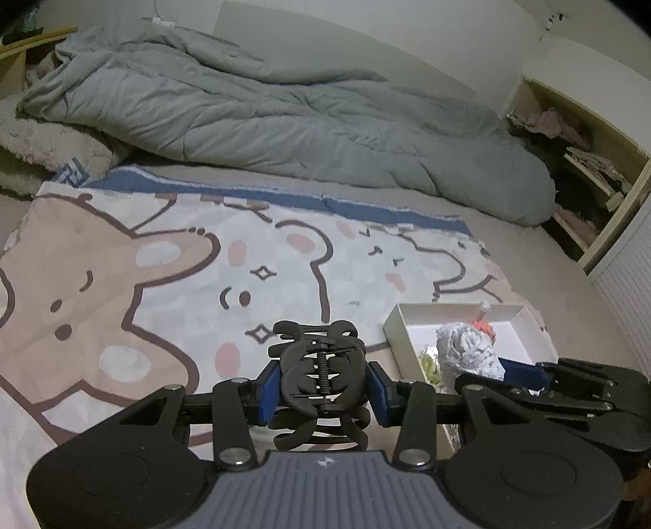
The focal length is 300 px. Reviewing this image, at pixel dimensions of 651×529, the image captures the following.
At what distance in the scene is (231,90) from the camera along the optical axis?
603 mm

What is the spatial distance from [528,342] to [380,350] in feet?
1.07

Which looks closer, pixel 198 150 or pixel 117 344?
pixel 117 344

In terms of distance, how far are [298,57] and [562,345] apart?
3.966 ft

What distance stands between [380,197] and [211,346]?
0.56 meters

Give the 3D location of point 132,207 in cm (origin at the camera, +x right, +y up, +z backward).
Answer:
(-30.6, 14.3, -39.7)

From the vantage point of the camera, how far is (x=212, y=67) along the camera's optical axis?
62.7cm

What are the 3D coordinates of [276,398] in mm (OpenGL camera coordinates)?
(-21, -43, -126)

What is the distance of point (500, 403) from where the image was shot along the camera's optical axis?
7.7 cm

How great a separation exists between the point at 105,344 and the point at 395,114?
100.6 centimetres

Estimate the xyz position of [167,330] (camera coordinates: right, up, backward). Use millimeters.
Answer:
(-179, -37, -312)

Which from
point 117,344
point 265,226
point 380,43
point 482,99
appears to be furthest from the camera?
point 482,99

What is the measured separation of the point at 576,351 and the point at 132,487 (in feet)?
2.86

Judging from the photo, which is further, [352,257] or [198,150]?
[198,150]

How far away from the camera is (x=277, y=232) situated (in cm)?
47.2

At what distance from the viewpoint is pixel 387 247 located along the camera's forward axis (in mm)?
552

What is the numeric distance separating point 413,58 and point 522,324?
110.3cm

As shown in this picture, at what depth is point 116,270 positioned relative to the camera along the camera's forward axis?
1.095ft

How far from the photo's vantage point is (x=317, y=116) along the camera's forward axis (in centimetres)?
71.5

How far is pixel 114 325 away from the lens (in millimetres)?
289

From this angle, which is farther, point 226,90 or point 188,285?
point 226,90

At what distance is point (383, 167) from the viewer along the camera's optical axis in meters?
0.73

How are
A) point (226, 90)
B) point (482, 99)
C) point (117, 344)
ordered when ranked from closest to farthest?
point (117, 344), point (226, 90), point (482, 99)
